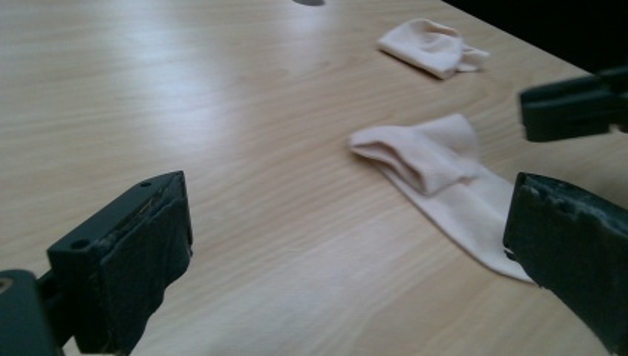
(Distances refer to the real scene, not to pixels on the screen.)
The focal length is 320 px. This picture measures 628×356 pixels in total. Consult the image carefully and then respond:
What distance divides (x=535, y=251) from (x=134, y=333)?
9.4cm

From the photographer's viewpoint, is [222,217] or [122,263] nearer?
[122,263]

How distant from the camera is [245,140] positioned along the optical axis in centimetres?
22.0

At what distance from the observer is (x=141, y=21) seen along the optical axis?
1.049ft

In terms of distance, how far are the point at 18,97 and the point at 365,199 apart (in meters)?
0.240

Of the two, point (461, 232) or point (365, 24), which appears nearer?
point (461, 232)

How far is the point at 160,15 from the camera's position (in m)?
0.335

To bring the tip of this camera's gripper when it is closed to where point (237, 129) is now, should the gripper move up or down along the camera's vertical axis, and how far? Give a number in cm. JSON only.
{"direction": "up", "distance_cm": 3.6}

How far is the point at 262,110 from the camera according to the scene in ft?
0.813

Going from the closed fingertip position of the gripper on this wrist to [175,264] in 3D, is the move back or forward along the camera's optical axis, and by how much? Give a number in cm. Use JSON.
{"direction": "back", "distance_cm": 3.0}

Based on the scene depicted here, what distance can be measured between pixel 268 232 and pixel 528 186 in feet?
0.407

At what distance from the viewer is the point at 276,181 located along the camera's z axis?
19.8 cm

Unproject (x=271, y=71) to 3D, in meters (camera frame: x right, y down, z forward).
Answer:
(-0.038, -0.096, 0.290)

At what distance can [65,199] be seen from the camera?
6.57 inches

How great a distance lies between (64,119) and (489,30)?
0.538 m

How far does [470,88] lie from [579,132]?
0.163 m

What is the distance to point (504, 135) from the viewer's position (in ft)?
0.909

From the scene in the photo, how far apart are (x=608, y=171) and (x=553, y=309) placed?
0.564ft

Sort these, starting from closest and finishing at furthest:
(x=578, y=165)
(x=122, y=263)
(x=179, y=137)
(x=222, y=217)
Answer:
(x=122, y=263) < (x=222, y=217) < (x=179, y=137) < (x=578, y=165)

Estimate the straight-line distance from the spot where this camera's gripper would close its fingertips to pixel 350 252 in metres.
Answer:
0.071

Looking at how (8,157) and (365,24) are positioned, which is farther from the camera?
(365,24)

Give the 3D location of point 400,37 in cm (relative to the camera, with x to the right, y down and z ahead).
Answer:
(9.6, -15.6, 35.6)

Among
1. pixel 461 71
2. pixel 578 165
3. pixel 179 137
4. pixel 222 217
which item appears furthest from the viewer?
pixel 461 71

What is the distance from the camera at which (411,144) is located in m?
0.216

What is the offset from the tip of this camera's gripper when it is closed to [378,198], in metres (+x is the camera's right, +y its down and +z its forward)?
(0.030, 0.010, 0.091)

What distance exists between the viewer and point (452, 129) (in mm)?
232

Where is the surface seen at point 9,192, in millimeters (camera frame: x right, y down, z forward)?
(-157, 7, 164)
